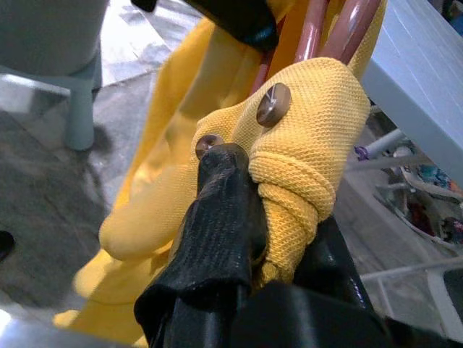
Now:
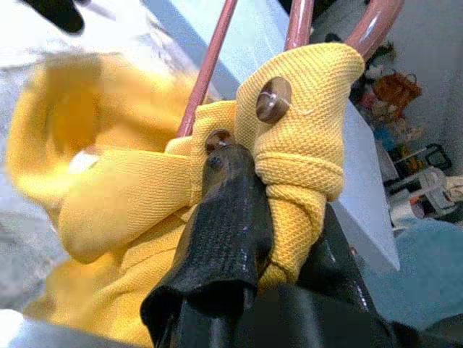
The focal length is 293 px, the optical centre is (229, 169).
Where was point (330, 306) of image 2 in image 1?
on the gripper
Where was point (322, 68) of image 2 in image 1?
moved
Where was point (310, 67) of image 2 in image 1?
moved
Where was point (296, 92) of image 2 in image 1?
moved
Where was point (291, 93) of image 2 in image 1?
moved
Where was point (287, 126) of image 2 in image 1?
moved
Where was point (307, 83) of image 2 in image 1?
moved
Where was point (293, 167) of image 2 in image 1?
moved
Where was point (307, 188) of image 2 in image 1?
moved
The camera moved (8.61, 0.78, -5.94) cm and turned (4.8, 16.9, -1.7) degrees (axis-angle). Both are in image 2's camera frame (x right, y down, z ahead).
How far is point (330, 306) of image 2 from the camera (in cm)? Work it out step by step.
Match in image 1: it moves with the camera, so can't triangulate
Depth: about 5.7 cm
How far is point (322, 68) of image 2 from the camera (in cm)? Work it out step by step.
Match in image 1: it moved, so can't triangulate
Depth: about 6.7 cm
